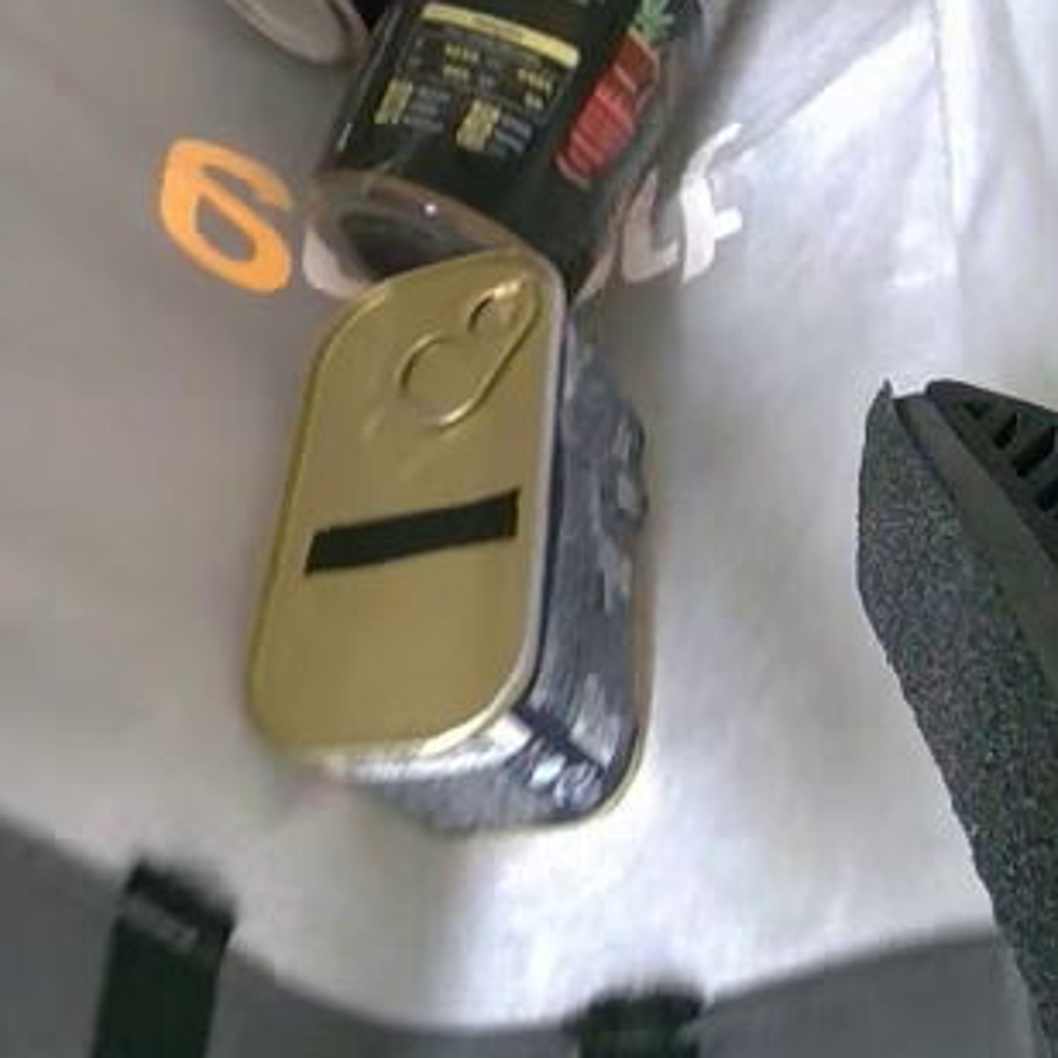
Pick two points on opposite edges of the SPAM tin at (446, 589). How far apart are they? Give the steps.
True span ≈ 11.1 cm
Endpoints: (446, 262), (446, 833)
Apparent span = 833 − 262 = 571 px
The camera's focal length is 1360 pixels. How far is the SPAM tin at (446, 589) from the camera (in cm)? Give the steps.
Distance from the camera = focal length × true span ÷ apparent span = 1360 × 11.1 ÷ 571 = 26.4 cm
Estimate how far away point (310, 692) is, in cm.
24.2
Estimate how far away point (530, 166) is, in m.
0.269
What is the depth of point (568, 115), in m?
0.274
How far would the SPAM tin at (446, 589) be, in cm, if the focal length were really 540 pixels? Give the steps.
Distance from the camera = focal length × true span ÷ apparent span = 540 × 11.1 ÷ 571 = 10.5 cm
